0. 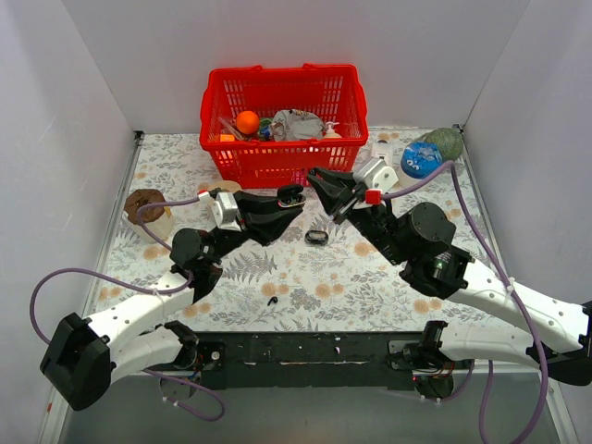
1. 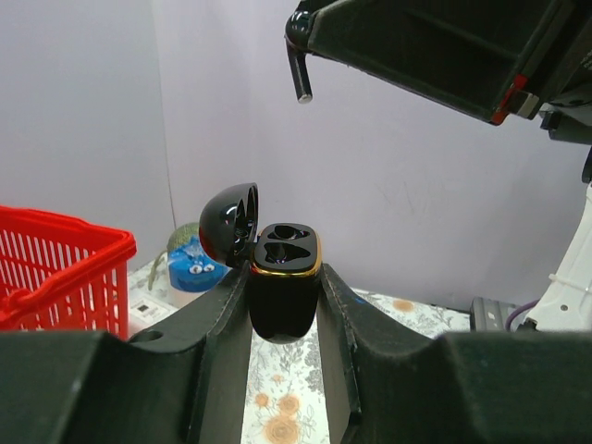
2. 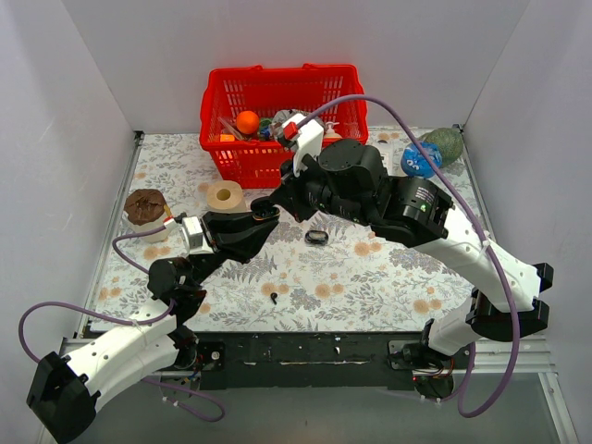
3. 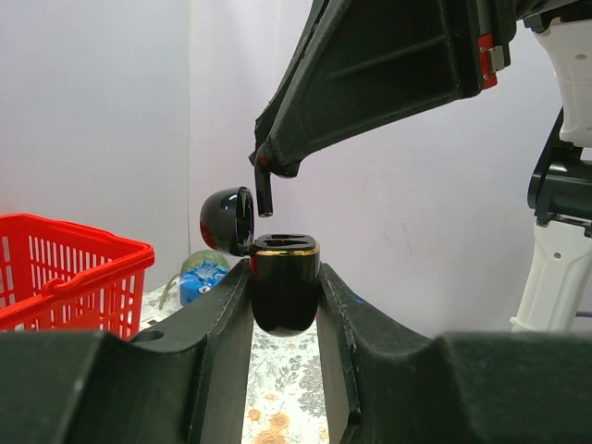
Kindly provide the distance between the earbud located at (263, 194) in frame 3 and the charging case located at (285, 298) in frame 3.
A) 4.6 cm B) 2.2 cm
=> A
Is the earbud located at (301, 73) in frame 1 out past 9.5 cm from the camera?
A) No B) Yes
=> B
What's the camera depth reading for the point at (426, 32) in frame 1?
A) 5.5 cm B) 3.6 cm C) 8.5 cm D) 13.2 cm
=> D
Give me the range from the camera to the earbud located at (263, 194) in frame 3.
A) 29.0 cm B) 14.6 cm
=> B
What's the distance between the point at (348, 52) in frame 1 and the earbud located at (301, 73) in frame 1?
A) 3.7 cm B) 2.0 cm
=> B
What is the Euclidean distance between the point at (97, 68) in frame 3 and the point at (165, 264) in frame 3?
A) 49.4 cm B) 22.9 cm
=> A
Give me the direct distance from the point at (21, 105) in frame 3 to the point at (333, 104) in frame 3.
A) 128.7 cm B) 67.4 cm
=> B
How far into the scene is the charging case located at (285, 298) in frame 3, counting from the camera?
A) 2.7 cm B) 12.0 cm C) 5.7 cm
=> B
